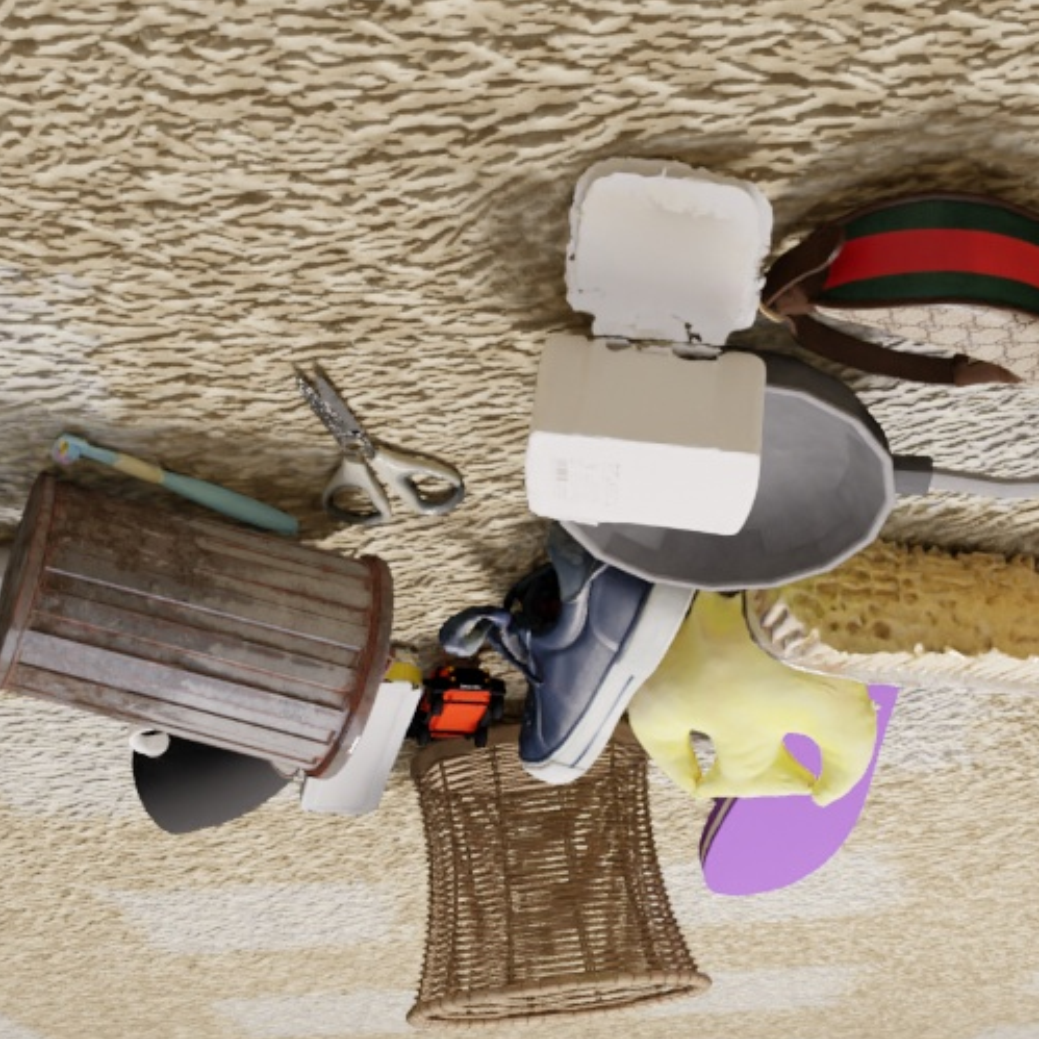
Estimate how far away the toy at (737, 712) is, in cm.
122.6
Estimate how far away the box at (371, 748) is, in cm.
135.5
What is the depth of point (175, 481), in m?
1.032
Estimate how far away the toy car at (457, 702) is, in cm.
131.8
